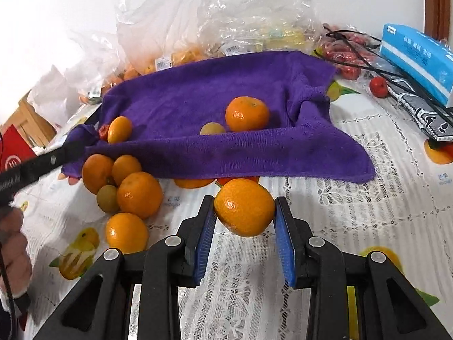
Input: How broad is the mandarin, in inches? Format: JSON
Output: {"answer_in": 1.2}
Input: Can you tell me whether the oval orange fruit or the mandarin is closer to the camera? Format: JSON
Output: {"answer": "mandarin"}
